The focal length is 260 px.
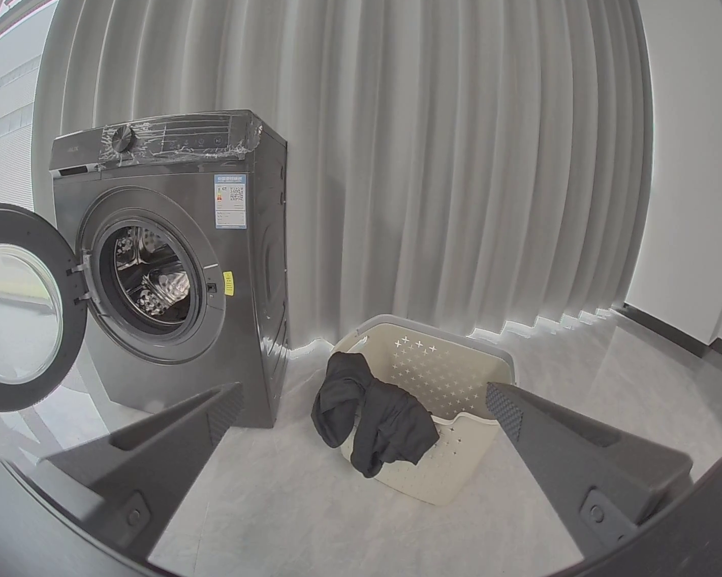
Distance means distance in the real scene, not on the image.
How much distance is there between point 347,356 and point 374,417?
0.133 m

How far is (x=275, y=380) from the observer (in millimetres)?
783

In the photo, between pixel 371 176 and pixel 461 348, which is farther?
pixel 371 176

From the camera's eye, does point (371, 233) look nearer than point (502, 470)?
No

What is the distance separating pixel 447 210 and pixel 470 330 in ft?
2.034

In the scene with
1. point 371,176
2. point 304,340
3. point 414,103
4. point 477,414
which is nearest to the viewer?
point 477,414

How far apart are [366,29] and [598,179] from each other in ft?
4.590

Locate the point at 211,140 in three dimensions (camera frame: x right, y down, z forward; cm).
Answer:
(-29.5, -28.0, 42.0)

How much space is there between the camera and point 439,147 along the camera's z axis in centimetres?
91.0

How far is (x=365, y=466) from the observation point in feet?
1.574

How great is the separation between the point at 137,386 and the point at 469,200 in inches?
53.91

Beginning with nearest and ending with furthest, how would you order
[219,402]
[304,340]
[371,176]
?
1. [219,402]
2. [371,176]
3. [304,340]

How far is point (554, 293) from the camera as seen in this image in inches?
50.71

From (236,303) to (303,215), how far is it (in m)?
0.481

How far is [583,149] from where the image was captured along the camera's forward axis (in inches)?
38.34

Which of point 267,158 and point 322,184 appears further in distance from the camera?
point 322,184

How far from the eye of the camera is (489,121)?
2.876ft

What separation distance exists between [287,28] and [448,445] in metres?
1.307

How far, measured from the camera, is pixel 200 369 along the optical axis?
62.6 cm

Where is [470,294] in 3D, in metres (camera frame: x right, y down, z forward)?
(0.511, 0.036, 1.181)

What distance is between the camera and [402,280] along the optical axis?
1080mm

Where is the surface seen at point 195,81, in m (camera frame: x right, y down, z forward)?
(-0.620, -0.737, 0.685)

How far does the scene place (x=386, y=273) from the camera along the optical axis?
3.564ft
